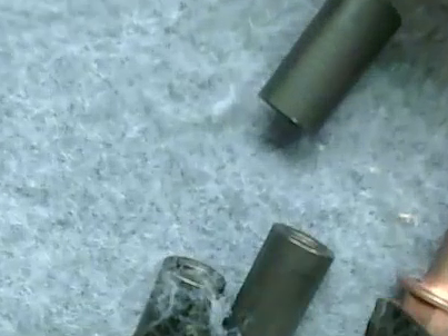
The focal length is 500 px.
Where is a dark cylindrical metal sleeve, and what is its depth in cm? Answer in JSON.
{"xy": [355, 23], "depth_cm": 11.4}
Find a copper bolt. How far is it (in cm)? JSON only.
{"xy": [434, 296], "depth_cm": 11.6}
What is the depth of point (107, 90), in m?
0.142
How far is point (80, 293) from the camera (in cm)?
14.9
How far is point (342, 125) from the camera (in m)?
0.130
